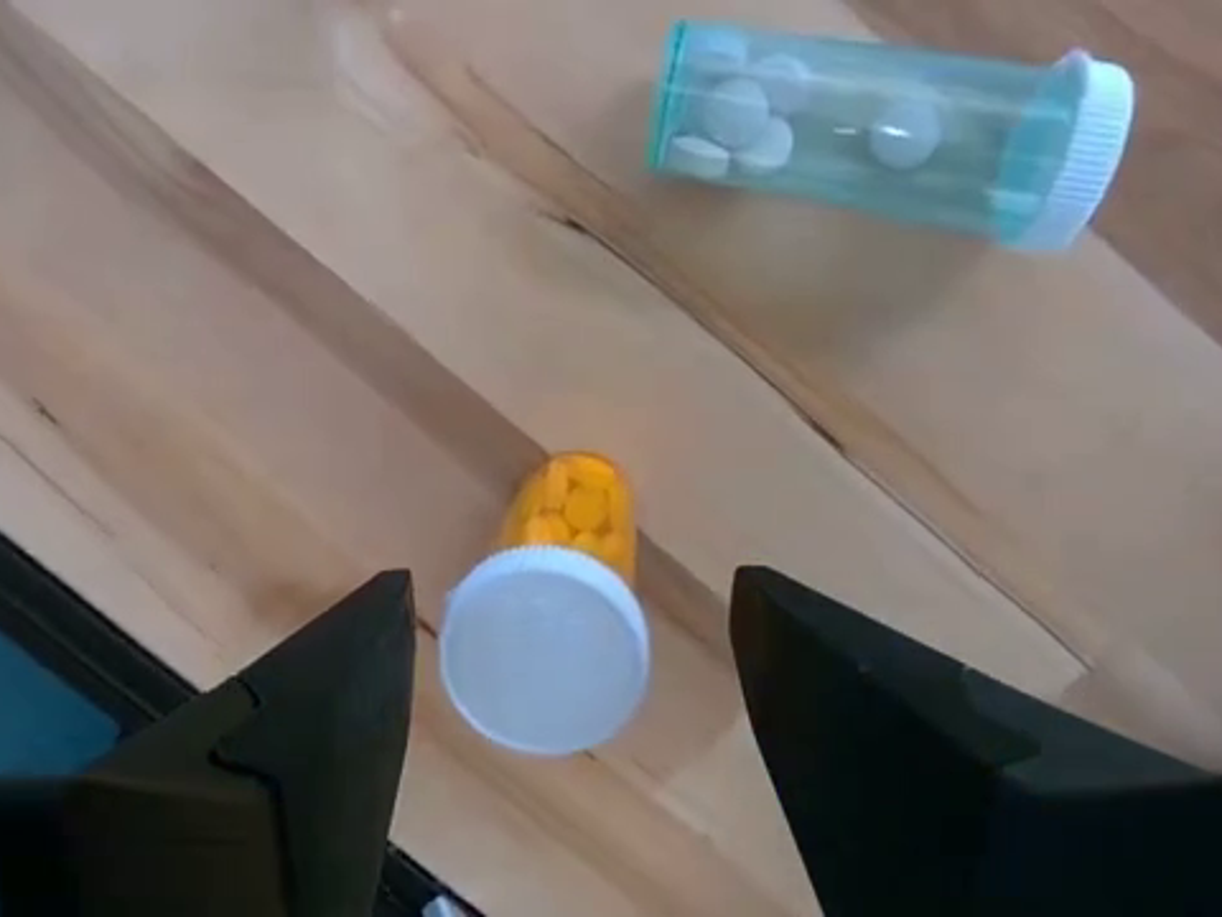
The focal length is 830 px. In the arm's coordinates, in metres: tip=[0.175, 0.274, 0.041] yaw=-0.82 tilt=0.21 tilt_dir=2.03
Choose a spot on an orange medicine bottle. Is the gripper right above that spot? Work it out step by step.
Orange medicine bottle: pixel (556, 612)
Spot straight below the gripper: (583, 601)
Error right in the image ~ -0.003 m
Error up in the image ~ 0.003 m
Image right, in the arm's axes = (cos(yaw), sin(yaw)) = (cos(-0.82), sin(-0.82)) = (0.682, -0.731)
Image up, in the arm's axes = (-sin(yaw), cos(yaw)) = (0.731, 0.682)
Move = error right * image right + error up * image up = -0.003 * (0.682, -0.731) + 0.003 * (0.731, 0.682) = (0.000, 0.004) m
Target = tip + move = (0.175, 0.274) + (0.000, 0.004) = (0.175, 0.278) m
Distance to move = sqrt(0.000**2 + 0.004**2) = 0.004 m
Lined up (within 0.02 m)? 0.004 < 0.02, so yes
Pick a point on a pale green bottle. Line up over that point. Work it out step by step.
Pale green bottle: pixel (874, 115)
Spot straight below the gripper: (583, 601)
Error right in the image ~ 0.037 m
Error up in the image ~ 0.064 m
Image right, in the arm's axes = (cos(yaw), sin(yaw)) = (cos(-0.82), sin(-0.82)) = (0.682, -0.731)
Image up, in the arm's axes = (-sin(yaw), cos(yaw)) = (0.731, 0.682)
Move = error right * image right + error up * image up = 0.037 * (0.682, -0.731) + 0.064 * (0.731, 0.682) = (0.072, 0.017) m
Target = tip + move = (0.175, 0.274) + (0.072, 0.017) = (0.247, 0.291) m
Distance to move = sqrt(0.072**2 + 0.017**2) = 0.074 m
Lined up already (within 0.02 m)? 0.074 >= 0.02, so no
